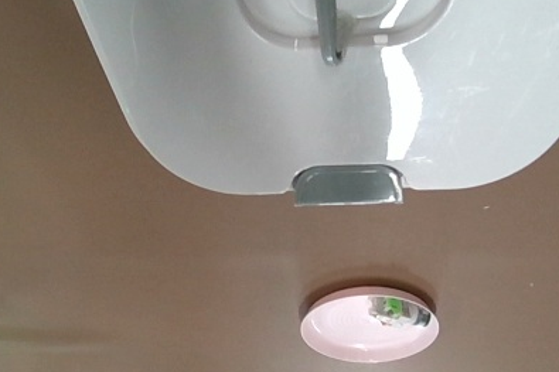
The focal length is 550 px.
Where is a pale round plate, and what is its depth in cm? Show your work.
Position in the image: (358, 323)
Endpoints: (302, 325), (438, 325)
Apparent size = 438 - 302 = 136 px
True size ≈ 17.9 cm
Distance from the camera = focal length · true size / apparent size = 550 · 17.9 / 136 = 72.4 cm
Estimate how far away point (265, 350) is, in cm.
82.9
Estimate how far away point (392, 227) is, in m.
0.59
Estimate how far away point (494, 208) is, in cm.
55.9
